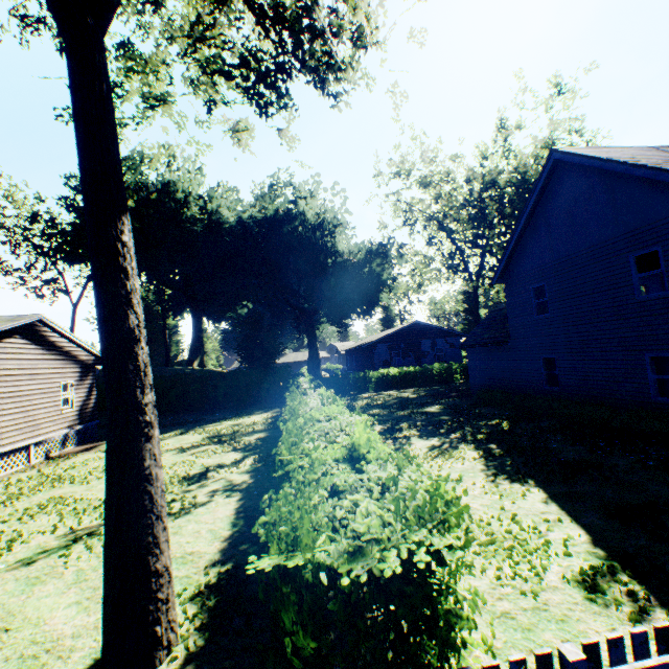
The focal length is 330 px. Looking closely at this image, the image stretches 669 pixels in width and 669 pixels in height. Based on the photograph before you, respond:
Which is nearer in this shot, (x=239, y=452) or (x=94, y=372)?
(x=239, y=452)

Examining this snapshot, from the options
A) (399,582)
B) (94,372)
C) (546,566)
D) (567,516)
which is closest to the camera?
(399,582)

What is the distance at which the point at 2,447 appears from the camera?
13484mm

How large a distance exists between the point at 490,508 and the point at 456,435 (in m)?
6.19

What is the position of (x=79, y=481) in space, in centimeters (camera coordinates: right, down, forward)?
(-876, 505, 1151)

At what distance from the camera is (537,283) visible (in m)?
16.3

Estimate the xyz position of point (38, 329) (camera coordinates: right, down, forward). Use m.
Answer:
(-14.11, -0.22, 15.93)

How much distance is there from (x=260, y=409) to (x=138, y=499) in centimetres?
2260

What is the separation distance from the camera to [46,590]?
566 centimetres

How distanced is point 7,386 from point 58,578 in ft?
39.6

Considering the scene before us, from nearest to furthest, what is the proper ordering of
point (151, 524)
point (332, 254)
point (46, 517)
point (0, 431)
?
point (151, 524)
point (46, 517)
point (0, 431)
point (332, 254)

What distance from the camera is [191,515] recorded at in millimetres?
8023

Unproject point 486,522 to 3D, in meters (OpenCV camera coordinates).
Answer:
(2.90, 3.58, 6.38)

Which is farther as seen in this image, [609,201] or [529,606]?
[609,201]

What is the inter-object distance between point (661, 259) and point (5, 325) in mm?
24027

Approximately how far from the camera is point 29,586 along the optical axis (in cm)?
579

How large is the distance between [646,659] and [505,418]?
13892 mm

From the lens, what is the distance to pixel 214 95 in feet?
32.7

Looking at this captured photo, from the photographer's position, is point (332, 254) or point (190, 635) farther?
point (332, 254)

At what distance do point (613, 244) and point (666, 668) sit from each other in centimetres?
1410

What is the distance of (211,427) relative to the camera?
20156 mm

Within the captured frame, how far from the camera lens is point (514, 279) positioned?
58.9ft

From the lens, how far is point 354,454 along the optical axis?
4.61 meters
